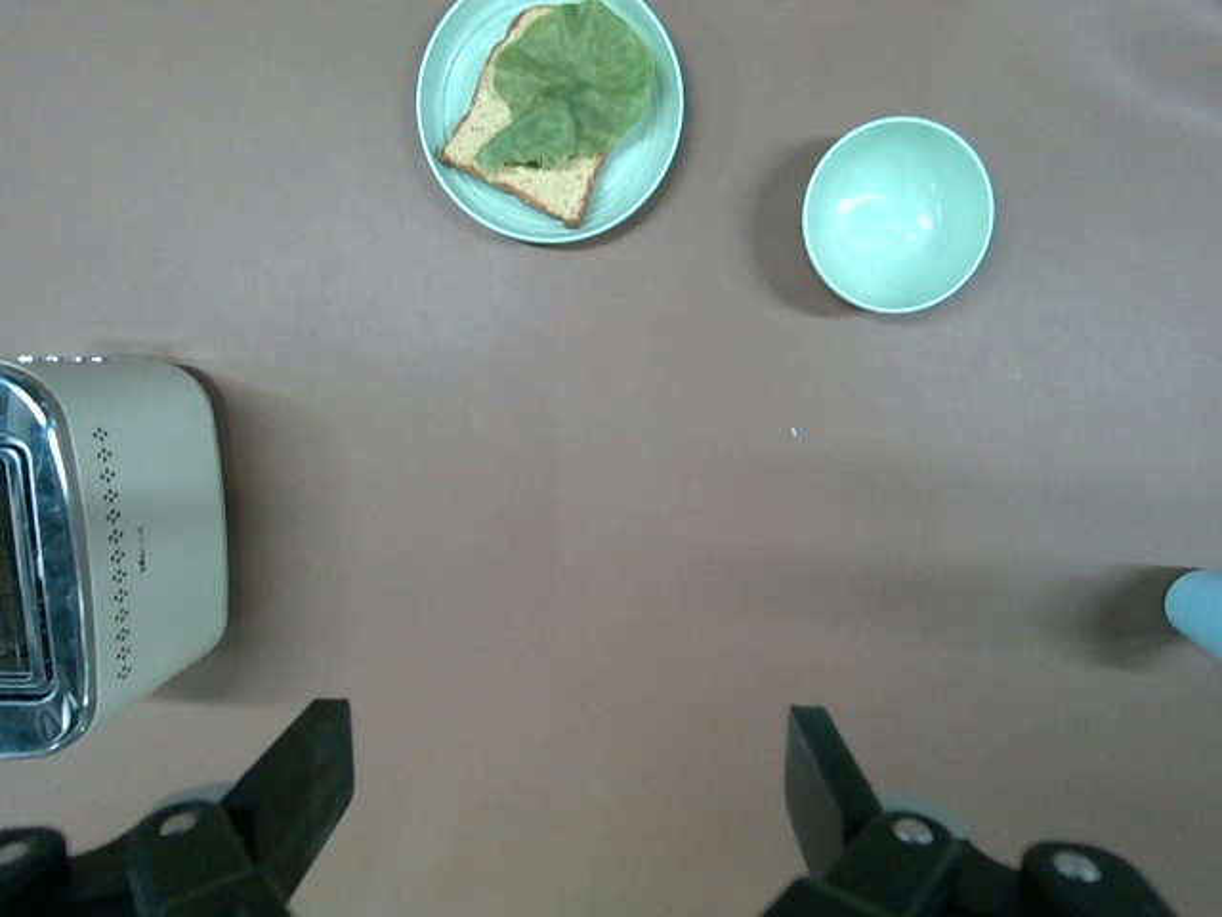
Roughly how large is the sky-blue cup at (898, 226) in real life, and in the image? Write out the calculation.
Real span ≈ 13.6 cm
Endpoints: (898, 117), (898, 312)
Apparent span = 312 - 117 = 195 px
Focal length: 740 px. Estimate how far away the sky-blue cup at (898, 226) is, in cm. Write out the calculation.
Depth = focal length * real span / apparent span = 740 * 13.6 / 195 = 51.6 cm
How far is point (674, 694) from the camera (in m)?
0.63
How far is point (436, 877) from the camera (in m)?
0.66
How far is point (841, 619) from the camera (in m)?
0.62
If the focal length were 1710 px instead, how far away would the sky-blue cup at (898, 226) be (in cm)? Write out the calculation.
Depth = focal length * real span / apparent span = 1710 * 13.6 / 195 = 119.3 cm
